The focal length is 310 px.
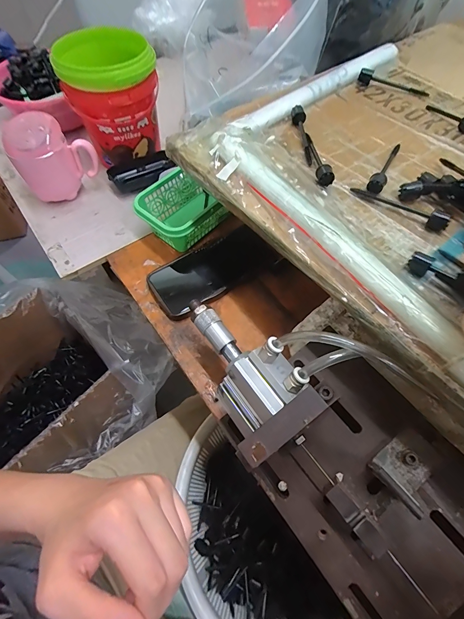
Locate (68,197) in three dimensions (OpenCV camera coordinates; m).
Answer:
(-0.257, -0.176, 0.483)

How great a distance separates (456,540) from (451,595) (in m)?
0.036

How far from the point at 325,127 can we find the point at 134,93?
0.267 metres

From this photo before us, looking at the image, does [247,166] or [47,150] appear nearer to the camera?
[247,166]

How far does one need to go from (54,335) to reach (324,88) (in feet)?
2.557

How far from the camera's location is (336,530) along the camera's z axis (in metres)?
0.251

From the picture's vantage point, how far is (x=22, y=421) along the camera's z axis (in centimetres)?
77.8

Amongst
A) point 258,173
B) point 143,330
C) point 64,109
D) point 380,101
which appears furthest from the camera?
point 143,330

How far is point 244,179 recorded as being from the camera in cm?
29.7

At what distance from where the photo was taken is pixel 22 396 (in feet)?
2.632

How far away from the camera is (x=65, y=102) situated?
515 millimetres

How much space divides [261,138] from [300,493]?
344mm

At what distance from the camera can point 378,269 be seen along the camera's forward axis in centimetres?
22.6

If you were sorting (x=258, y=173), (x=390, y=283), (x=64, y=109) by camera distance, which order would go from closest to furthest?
1. (x=390, y=283)
2. (x=258, y=173)
3. (x=64, y=109)

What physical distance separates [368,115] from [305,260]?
0.232m

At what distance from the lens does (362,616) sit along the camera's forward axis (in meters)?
0.230

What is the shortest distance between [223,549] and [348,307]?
1.380 ft

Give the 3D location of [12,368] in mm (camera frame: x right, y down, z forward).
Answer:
(-545, 146, 761)

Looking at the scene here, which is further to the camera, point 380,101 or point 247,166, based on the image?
point 380,101

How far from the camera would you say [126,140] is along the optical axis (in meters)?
0.470

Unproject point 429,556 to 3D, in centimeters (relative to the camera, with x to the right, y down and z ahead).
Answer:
(15.0, 18.8, 23.3)

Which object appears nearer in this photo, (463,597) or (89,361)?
(463,597)

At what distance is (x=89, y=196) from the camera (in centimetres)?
49.5
